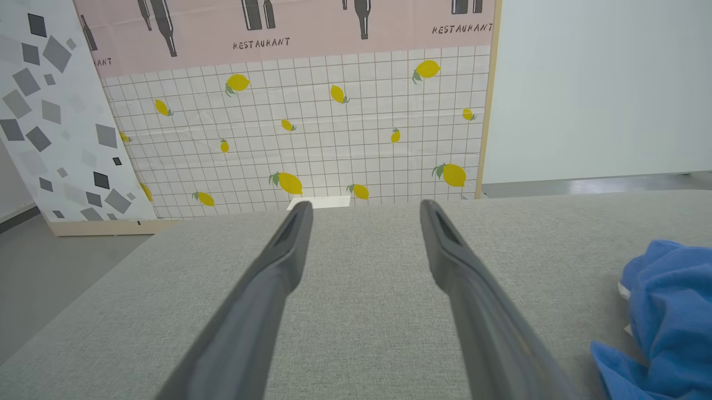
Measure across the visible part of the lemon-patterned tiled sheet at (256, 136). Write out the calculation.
True size ≈ 124.4 cm
Opposite edges: (126, 145), (482, 121)
Apparent size = sqrt((482 - 126)^2 + (145 - 121)^2) = 357 px
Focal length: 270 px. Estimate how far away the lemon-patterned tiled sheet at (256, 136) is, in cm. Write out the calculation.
Depth = focal length * true size / apparent size = 270 * 124.4 / 357 = 94.1 cm
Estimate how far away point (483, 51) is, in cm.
79.1
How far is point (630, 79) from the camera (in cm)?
94.5
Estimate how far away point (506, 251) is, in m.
0.321
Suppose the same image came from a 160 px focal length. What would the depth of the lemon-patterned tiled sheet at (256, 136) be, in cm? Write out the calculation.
Depth = focal length * true size / apparent size = 160 * 124.4 / 357 = 55.8 cm
